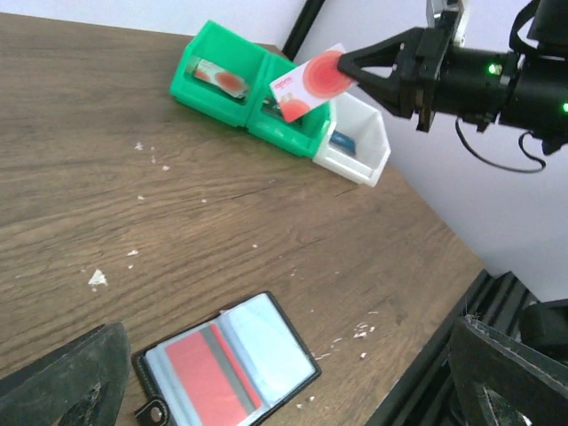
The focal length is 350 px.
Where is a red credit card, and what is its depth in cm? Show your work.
Position in the image: (222, 394)
Endpoints: (187, 393), (240, 364)
Span in the image = √((240 − 187)² + (393 − 364)²) = 60 px
Physical span ≈ 5.2 cm
Depth = focal length × physical span / span in the image = 350 × 5.2 / 60 = 30.3 cm
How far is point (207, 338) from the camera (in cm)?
32.0
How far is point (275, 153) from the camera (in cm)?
57.6
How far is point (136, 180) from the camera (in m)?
0.408
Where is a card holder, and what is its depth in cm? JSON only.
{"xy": [232, 368], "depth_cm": 31.3}
